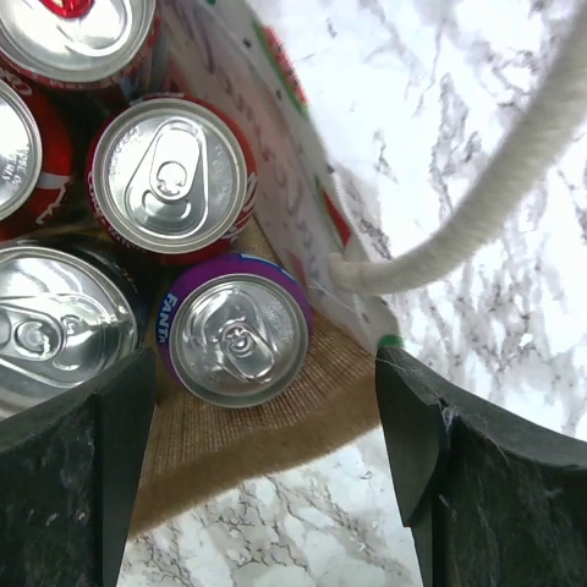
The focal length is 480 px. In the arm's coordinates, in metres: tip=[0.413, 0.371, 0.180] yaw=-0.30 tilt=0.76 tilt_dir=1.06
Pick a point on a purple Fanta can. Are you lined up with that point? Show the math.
Purple Fanta can: at (237, 338)
Where the gripper would land, going straight down: (248, 329)
Offset right in the image ~ -0.004 m
Offset up in the image ~ -0.003 m
Image right, in the arm's axes = (cos(yaw), sin(yaw)) = (cos(-0.30), sin(-0.30)) = (0.955, -0.296)
Image up, in the arm's axes = (-sin(yaw), cos(yaw)) = (0.296, 0.955)
Move = offset right * image right + offset up * image up = -0.004 * (0.955, -0.296) + (-0.003) * (0.296, 0.955) = (-0.005, -0.002) m
Goal = tip + move = (0.413, 0.371) + (-0.005, -0.002) = (0.408, 0.369) m
Distance to move = sqrt((-0.005)**2 + (-0.002)**2) = 0.005 m
Lined up (within 0.02 m)? 0.005 < 0.02, so yes
